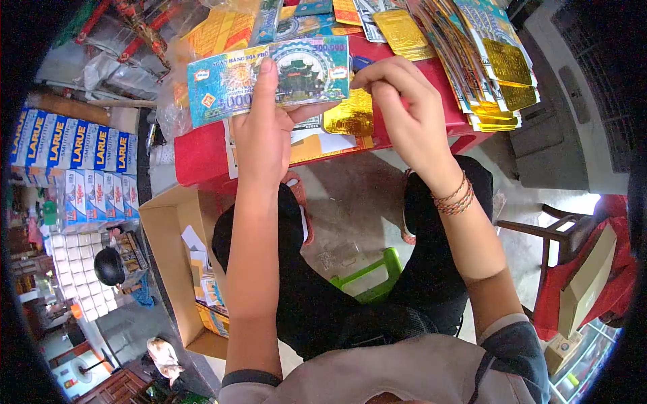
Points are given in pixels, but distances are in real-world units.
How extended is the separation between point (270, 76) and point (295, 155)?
131 millimetres

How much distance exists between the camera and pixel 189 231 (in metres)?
0.846

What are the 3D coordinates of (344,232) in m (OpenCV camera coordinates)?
(0.067, 0.090, 0.762)

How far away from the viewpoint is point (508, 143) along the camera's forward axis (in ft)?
1.987

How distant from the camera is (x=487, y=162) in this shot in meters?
0.667

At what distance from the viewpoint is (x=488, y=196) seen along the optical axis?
0.901 feet

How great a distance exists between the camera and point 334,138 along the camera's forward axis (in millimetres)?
252

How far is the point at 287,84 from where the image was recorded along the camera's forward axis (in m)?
0.157

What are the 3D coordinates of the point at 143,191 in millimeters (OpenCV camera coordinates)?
(-984, -90, 794)

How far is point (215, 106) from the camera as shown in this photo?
143 mm

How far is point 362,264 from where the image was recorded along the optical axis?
755 millimetres

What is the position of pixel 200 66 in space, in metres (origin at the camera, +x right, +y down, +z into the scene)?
(-0.109, -0.124, 0.124)

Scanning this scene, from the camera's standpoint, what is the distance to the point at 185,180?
0.304 m

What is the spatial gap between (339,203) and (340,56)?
0.622m

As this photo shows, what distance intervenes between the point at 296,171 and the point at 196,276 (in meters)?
0.695
